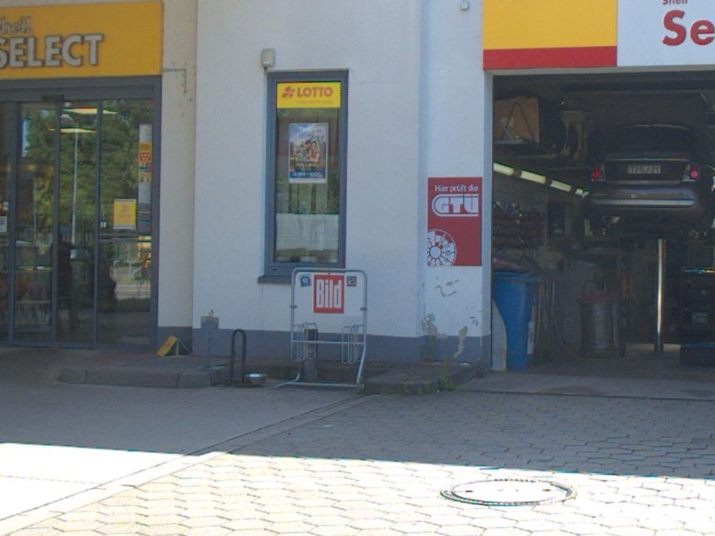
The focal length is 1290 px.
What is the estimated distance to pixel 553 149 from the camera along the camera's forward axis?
1554 centimetres

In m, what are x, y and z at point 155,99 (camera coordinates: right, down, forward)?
(-2.33, -1.86, 15.12)

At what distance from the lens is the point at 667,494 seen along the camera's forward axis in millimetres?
7288

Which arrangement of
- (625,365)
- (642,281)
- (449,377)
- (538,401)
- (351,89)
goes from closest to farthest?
(538,401), (449,377), (351,89), (625,365), (642,281)

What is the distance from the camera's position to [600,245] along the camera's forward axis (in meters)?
19.7

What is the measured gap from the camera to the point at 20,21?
15.4 m

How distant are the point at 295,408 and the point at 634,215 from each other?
614cm

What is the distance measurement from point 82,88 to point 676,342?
9167 mm

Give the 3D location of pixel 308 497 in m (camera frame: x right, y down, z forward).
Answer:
(-0.27, 1.23, 7.37)

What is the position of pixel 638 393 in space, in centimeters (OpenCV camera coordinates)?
(263, 113, 1192)

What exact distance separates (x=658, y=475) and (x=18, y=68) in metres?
10.1

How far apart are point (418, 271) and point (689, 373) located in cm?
311

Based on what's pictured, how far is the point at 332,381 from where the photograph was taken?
1296 centimetres

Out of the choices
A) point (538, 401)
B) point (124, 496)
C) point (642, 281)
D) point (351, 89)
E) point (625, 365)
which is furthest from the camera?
point (642, 281)

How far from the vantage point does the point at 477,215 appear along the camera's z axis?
13.6 metres

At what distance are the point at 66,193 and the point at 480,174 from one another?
1231 cm

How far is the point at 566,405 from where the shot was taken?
11067 millimetres

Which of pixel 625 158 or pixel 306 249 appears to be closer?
pixel 306 249

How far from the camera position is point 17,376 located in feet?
44.9

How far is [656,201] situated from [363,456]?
7638 mm

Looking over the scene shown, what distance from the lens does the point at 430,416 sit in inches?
416

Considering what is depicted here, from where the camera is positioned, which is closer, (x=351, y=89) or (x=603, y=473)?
(x=603, y=473)

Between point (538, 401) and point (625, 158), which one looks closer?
point (538, 401)
